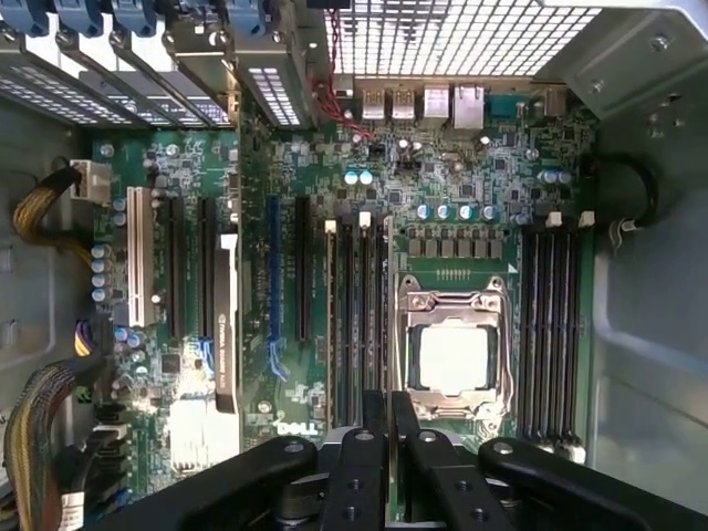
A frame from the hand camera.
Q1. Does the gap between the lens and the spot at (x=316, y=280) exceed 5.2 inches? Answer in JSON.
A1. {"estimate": true}

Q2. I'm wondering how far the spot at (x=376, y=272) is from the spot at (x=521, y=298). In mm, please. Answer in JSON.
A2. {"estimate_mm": 95}

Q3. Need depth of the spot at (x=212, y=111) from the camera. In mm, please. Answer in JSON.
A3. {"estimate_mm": 238}

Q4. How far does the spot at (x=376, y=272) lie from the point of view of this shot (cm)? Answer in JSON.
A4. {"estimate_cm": 27.6}

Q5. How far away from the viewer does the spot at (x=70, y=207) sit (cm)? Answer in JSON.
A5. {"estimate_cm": 26.3}

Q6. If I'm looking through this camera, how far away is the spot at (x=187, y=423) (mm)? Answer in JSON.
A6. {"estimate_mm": 275}

